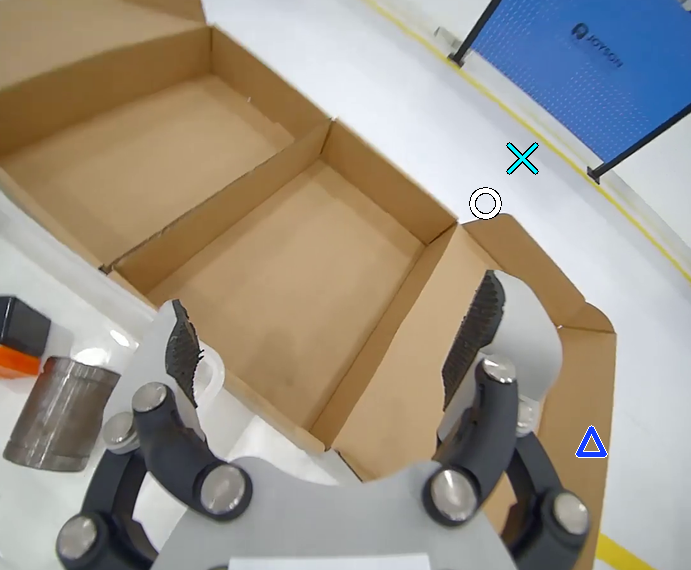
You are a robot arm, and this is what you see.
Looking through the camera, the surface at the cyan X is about one hundred seventy-eight centimetres away.
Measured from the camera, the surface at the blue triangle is twenty-nine centimetres away.
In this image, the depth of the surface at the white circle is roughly one hundred forty-eight centimetres.
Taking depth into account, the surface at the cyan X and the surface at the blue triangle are one hundred ninety-three centimetres apart.
